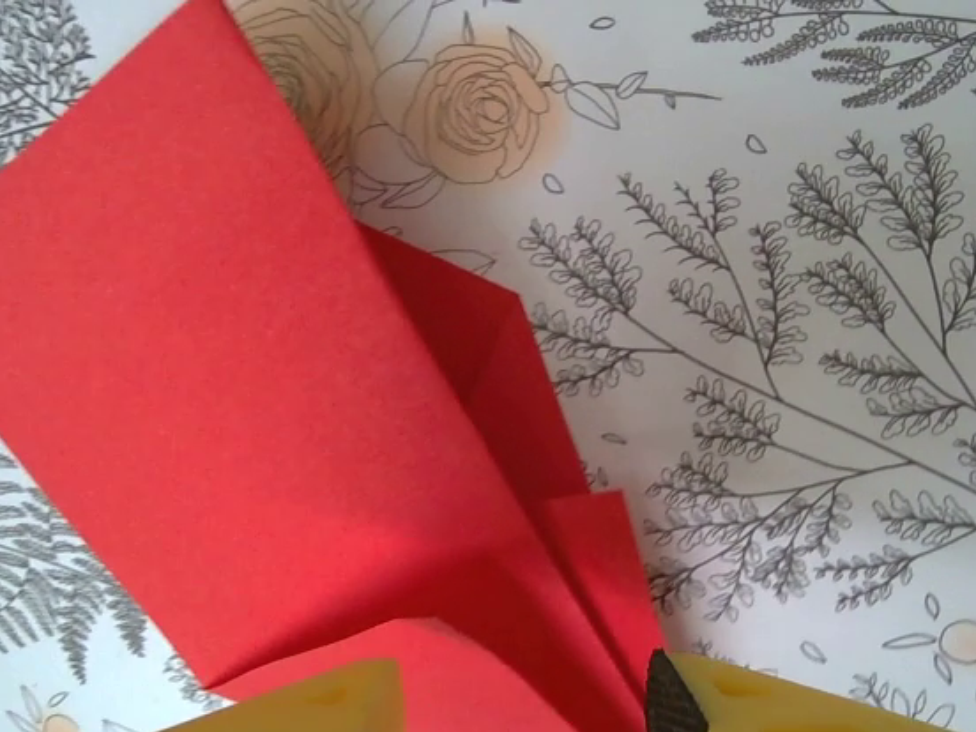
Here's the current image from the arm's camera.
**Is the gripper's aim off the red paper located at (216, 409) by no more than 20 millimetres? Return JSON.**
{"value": false}

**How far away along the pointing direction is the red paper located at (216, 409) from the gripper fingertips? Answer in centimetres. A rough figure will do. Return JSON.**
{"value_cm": 5}

